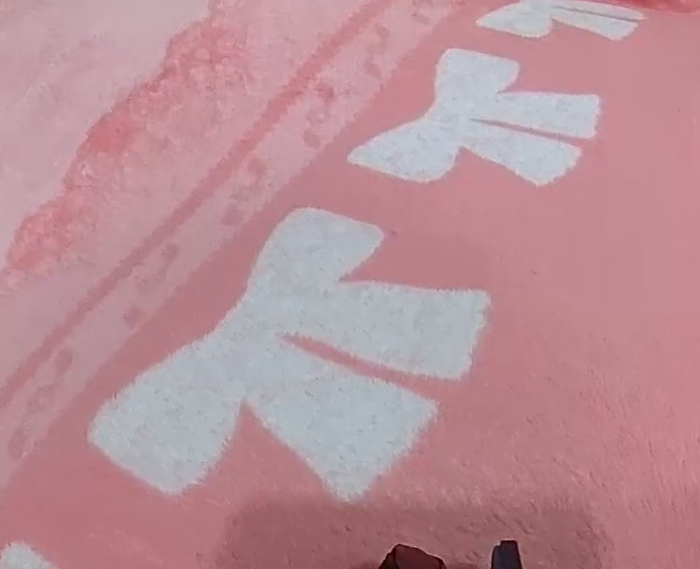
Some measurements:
- Which sits closer to the camera, pixel 448,338 or pixel 477,257, in this frame?
= pixel 448,338
- Could you tell me how far apart pixel 8,155 and pixel 448,338 really are in millimeters? A rough figure will do.
= 258
- How much farther away does pixel 8,155 sit than pixel 514,459 in millimeters? A rough figure will do.
= 144
- What's the as-the-crow-flies distance from pixel 515,69 to pixel 514,459 in millimeters? A rough figure will do.
= 225
- Report the depth value at pixel 515,69. I need it in millimeters. A rough figure will do.
= 298
- Pick the farther one: pixel 7,359 or pixel 451,375.
= pixel 7,359
- In the actual world, pixel 7,359 is how far from pixel 451,375 in millimeters? A rough figure will do.
= 163
